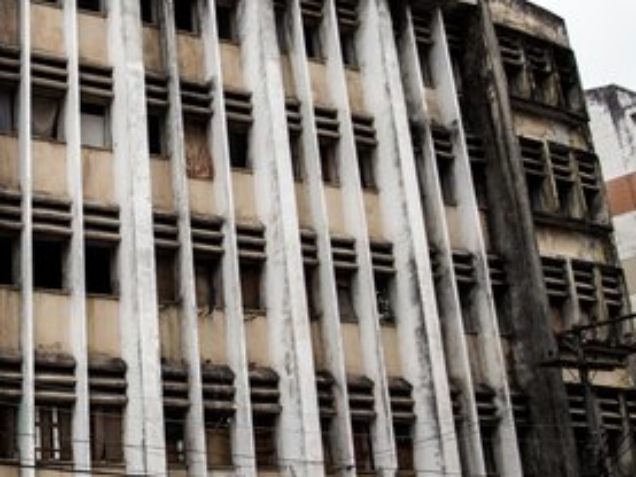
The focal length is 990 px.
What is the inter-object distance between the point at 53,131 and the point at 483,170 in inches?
443

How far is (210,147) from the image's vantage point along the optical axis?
68.9 feet

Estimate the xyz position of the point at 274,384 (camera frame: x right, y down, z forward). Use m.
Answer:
(-0.88, 2.86, 19.60)

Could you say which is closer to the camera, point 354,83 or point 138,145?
point 138,145

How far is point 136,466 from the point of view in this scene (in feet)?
56.3

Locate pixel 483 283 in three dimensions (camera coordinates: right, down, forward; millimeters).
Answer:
(3650, 1029, 23786)

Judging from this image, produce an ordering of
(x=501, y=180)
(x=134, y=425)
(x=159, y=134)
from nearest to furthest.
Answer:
(x=134, y=425) → (x=159, y=134) → (x=501, y=180)

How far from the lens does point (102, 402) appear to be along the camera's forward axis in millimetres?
17406

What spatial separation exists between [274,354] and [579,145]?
11.9 m

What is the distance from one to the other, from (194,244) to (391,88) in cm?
676

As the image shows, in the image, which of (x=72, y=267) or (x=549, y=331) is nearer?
(x=72, y=267)

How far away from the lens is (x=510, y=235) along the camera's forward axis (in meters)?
24.7

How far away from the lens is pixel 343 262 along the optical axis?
21.7 metres

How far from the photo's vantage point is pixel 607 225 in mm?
27196

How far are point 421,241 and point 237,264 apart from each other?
4611 mm

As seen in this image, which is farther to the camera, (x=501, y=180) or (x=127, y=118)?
(x=501, y=180)

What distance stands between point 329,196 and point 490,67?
6270mm

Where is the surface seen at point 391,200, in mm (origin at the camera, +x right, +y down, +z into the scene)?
(1563, -844, 22950)

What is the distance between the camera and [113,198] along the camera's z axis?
19078 mm

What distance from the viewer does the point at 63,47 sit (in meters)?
19.5

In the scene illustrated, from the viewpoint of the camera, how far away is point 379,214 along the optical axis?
75.0 feet

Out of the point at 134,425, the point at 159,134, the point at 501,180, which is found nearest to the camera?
the point at 134,425

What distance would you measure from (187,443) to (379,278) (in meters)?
6.34
